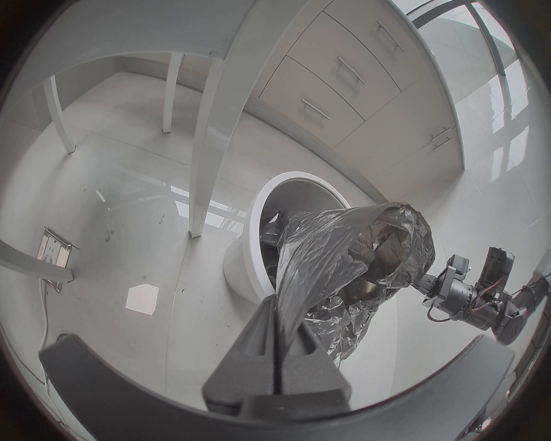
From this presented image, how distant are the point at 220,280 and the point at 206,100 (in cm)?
34.7

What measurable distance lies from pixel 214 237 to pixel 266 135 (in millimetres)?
548

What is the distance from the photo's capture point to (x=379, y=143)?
2.074ft

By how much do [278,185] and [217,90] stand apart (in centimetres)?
13.6

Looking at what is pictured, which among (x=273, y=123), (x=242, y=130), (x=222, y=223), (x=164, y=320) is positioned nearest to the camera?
(x=164, y=320)

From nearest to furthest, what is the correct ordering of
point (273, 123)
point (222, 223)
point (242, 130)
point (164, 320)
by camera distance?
point (164, 320) < point (222, 223) < point (242, 130) < point (273, 123)

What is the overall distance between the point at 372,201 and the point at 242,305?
1.25 m

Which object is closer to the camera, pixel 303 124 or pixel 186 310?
pixel 186 310

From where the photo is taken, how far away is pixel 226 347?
27.0cm

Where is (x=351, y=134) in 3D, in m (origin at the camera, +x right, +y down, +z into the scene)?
(0.379, -0.431, 0.628)

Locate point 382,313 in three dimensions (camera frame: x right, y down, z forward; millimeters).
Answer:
(605, 533, 644)

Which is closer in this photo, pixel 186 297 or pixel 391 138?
pixel 186 297

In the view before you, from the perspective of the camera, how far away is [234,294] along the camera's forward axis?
0.33 m

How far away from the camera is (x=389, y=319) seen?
0.66 metres

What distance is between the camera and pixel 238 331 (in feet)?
0.98

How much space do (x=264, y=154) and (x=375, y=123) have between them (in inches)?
21.92

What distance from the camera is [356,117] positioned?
21.39 inches

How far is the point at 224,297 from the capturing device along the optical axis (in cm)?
31.5

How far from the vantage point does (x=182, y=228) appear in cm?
32.2

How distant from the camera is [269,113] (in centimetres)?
63.6

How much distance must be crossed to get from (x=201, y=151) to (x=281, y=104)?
64.0 centimetres

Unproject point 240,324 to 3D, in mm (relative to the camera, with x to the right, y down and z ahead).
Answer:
(-88, 254, 309)
